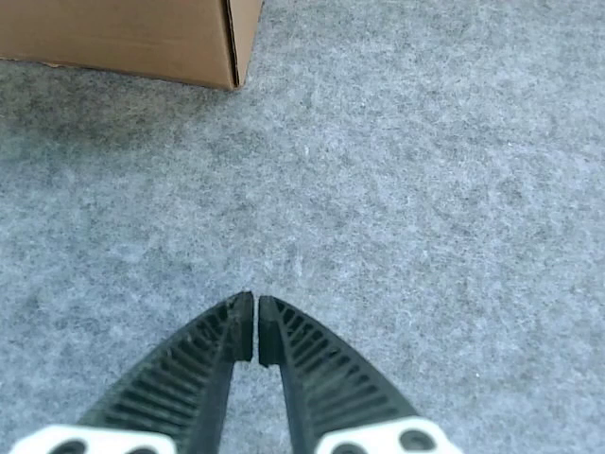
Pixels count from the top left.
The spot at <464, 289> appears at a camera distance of 0.167 m.
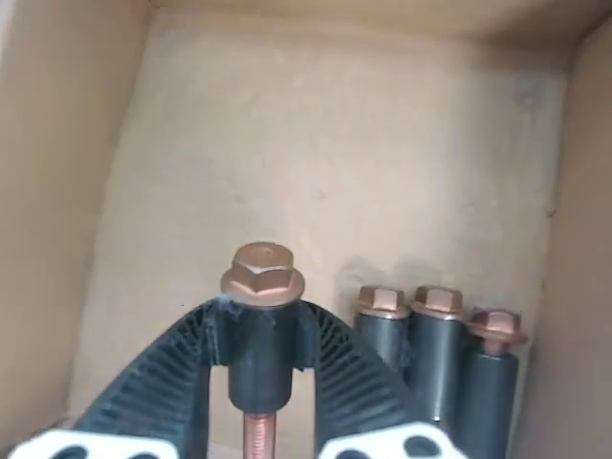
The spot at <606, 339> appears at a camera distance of 0.144 m.
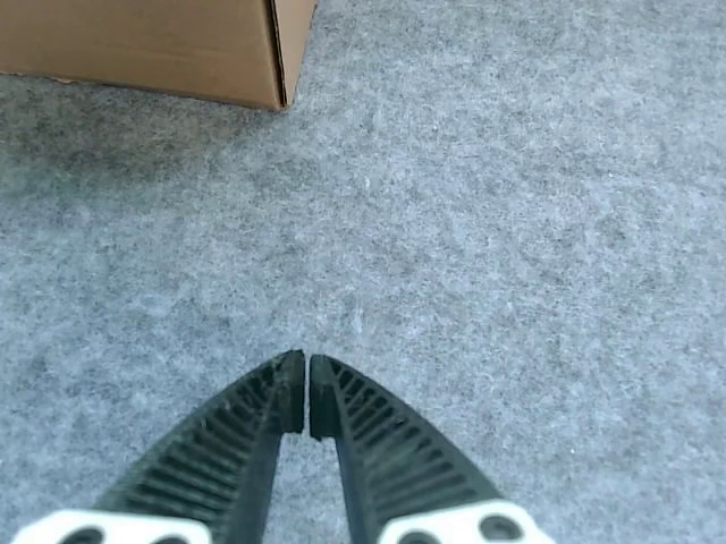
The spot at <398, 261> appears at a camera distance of 0.173 m.
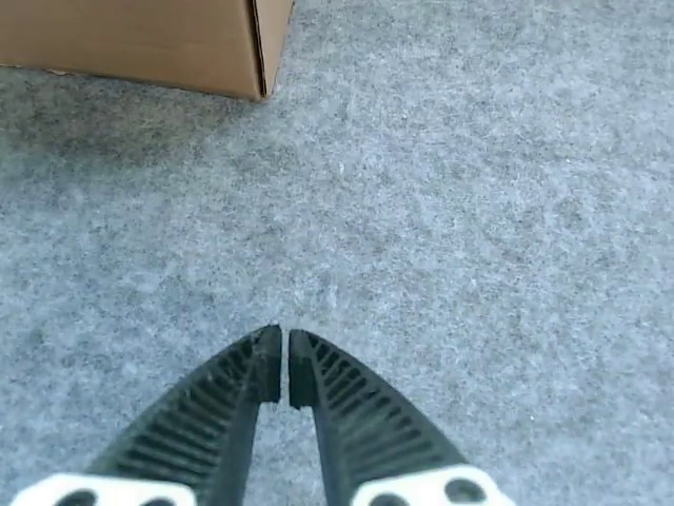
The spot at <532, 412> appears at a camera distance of 0.158 m.
